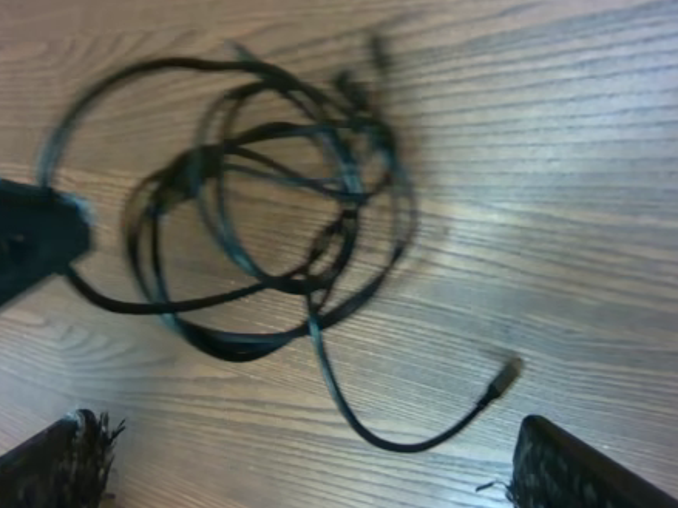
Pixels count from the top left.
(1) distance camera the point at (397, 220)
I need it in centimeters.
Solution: 35.0 centimeters
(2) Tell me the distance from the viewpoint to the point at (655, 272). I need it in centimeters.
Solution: 29.1 centimeters
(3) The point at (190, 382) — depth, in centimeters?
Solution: 44.9 centimeters
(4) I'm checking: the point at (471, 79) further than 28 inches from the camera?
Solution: No
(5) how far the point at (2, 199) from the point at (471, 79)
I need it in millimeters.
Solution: 273 millimeters
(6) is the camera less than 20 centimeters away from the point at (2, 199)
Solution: Yes
